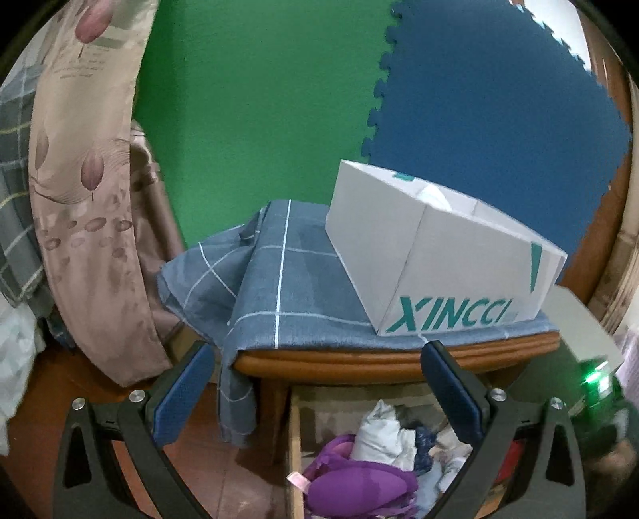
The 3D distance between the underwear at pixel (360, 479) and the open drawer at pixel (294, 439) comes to 9.4 cm.
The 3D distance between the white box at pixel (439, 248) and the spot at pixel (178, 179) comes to 62.6 cm.
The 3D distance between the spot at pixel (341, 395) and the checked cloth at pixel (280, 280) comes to 25.4 cm.
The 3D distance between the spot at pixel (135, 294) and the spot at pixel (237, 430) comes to 36.6 cm.
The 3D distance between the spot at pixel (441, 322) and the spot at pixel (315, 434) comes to 25.1 cm.
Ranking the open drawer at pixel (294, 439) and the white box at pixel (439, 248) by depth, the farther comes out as the open drawer.
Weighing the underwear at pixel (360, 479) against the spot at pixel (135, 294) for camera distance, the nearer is the underwear at pixel (360, 479).
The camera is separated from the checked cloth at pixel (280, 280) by 24.2 cm.
